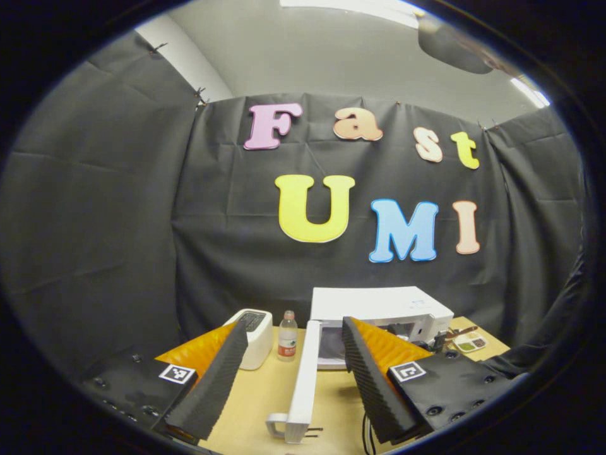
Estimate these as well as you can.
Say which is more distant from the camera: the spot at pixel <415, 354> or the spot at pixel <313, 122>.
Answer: spot at pixel <313, 122>
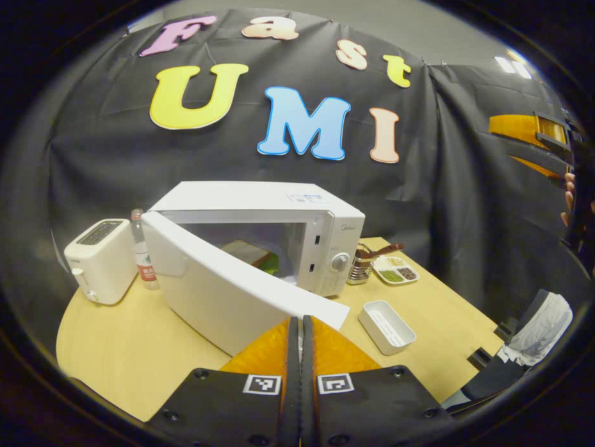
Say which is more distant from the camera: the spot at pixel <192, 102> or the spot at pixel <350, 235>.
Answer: spot at pixel <192, 102>
